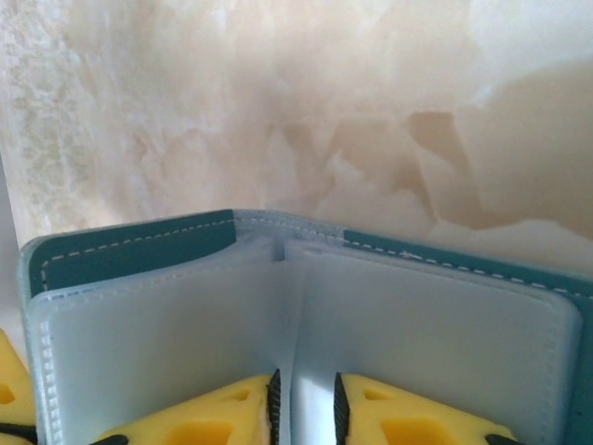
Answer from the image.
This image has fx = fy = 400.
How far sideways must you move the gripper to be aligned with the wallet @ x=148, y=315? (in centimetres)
Left 3.0 centimetres
